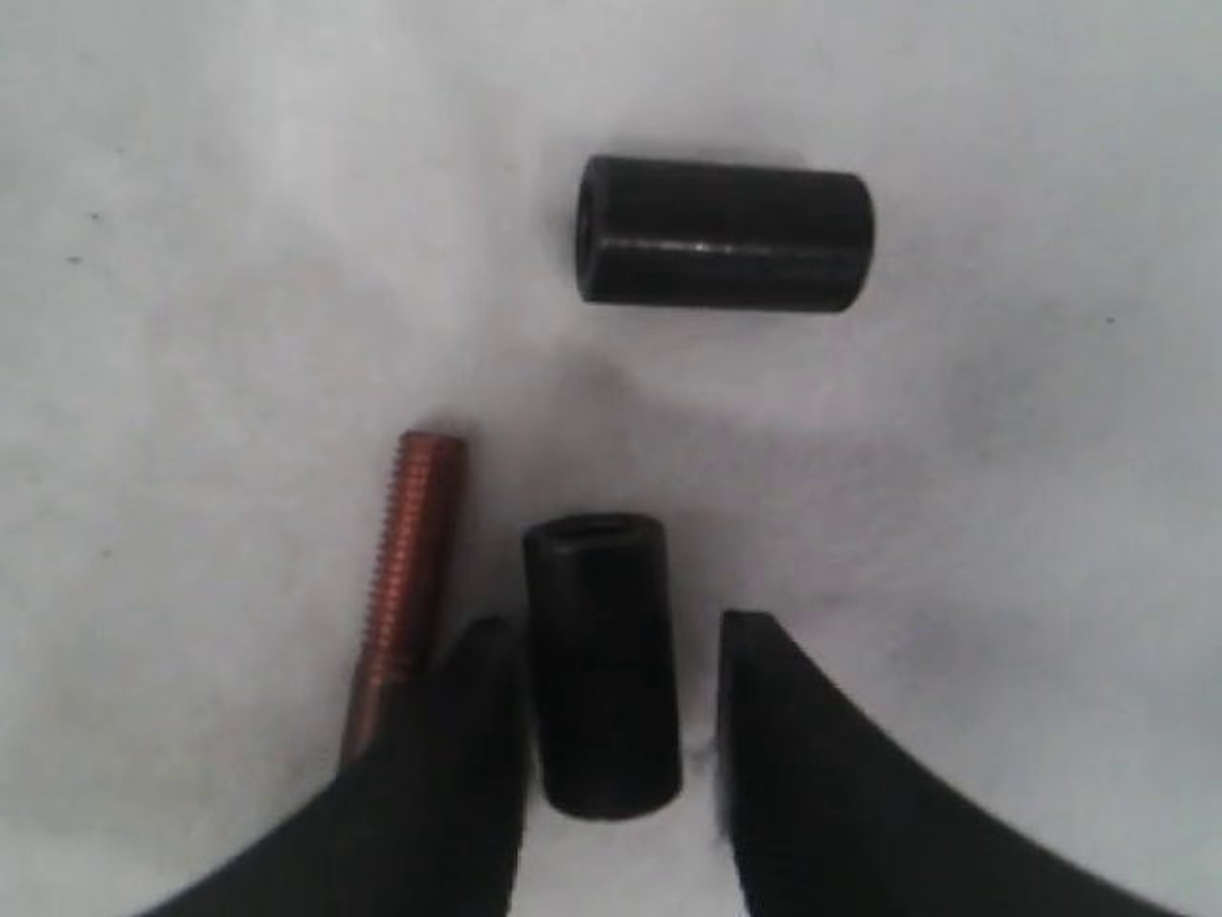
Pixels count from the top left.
<question>Can u tell how long the loose bolt is
(Unit: centimeters) Tell me briefly.</question>
<answer>3.4 cm.</answer>
<question>How far away from the viewer does the sleeve sit? (Unit: centimeters) Answer in a sentence.</question>
<answer>It's 10.8 cm away.</answer>
<question>Tell me the distance from the viewpoint to the loose bolt. (Unit: centimeters) Tell me briefly.</question>
<answer>Maybe 11.4 cm.</answer>
